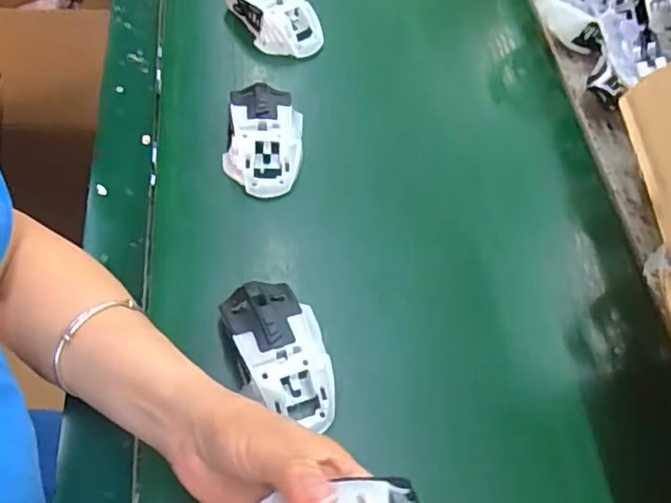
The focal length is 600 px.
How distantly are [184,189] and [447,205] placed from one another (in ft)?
0.738

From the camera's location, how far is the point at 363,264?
49.5 cm

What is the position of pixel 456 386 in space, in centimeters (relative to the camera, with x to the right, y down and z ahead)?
(8.9, 10.0, 44.9)

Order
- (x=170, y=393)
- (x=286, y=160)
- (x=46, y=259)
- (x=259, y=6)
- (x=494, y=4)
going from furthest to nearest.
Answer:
(x=494, y=4) → (x=259, y=6) → (x=286, y=160) → (x=46, y=259) → (x=170, y=393)

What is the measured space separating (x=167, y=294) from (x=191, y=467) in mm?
183

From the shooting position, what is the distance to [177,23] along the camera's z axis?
0.594 metres

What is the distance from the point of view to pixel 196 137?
51.2 centimetres

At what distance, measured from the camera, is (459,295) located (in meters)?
0.483

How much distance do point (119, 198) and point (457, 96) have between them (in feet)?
1.105

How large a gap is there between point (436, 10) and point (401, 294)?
566 mm

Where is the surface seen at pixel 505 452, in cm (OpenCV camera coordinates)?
(11.8, 14.1, 42.7)

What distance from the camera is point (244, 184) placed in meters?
0.496

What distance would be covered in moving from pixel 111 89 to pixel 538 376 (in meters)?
0.438

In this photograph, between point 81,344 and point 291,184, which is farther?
point 291,184

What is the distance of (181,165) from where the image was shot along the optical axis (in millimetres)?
499

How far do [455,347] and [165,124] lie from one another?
310 mm

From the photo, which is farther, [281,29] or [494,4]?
[494,4]

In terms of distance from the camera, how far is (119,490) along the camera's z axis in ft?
1.210

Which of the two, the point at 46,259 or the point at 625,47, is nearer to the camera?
the point at 46,259

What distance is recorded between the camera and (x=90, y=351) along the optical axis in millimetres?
353

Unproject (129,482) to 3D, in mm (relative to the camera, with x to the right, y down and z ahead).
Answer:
(-132, 148, 372)

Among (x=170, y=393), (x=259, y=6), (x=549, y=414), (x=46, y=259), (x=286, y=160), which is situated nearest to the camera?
(x=170, y=393)

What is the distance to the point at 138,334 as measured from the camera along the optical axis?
0.362m
